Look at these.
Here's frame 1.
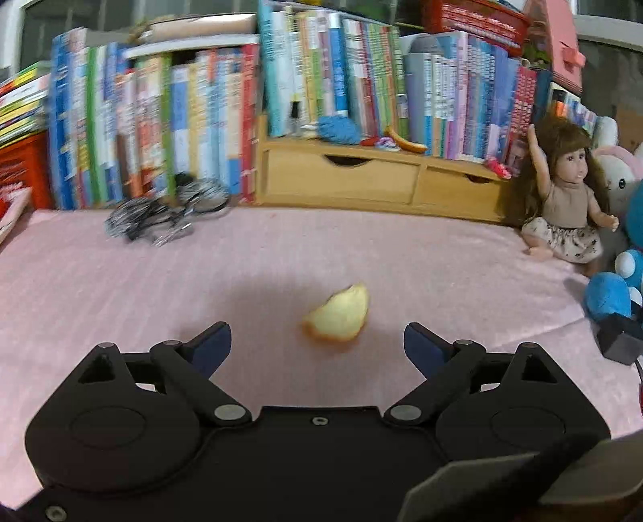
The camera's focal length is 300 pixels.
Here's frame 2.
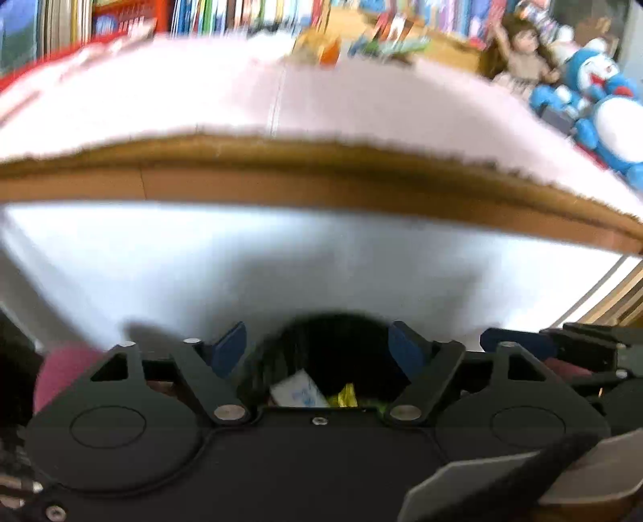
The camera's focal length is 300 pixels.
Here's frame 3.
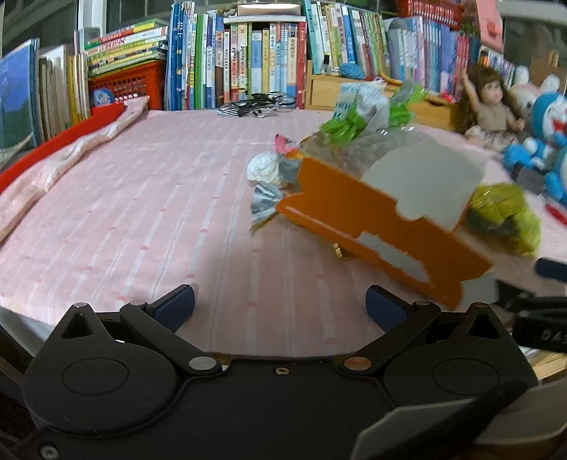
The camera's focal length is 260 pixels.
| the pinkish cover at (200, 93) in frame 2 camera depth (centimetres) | 18.8 |
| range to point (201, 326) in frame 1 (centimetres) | 22.1 |
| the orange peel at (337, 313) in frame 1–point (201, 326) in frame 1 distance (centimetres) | 10.9 |
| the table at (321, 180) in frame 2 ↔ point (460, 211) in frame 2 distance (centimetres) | 12.0 |
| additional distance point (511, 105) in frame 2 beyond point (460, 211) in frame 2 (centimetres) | 16.6 |
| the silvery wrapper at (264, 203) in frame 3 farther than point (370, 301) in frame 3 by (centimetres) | 8.7 |
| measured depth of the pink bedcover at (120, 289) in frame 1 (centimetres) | 23.9 |
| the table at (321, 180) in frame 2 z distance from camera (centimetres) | 20.8 |
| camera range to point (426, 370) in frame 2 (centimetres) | 7.6 |
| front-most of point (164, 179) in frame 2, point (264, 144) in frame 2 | point (264, 144) in frame 2 |
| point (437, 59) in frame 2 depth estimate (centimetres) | 61.8 |
